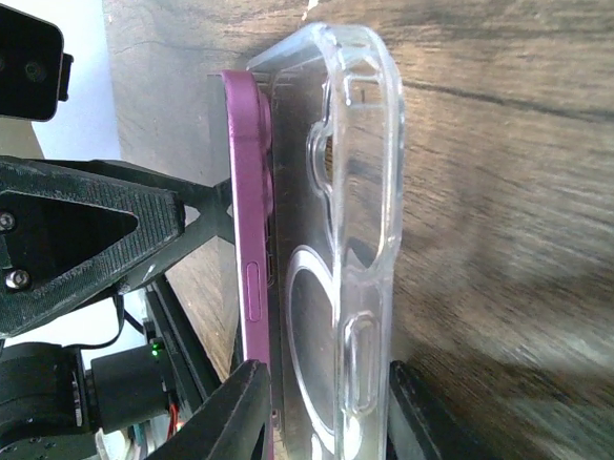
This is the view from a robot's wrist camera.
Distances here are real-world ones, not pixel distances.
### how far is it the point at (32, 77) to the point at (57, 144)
approx. 40.9 centimeters

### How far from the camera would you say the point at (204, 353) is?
approx. 32.2 centimeters

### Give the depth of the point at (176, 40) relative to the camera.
approx. 21.6 centimeters

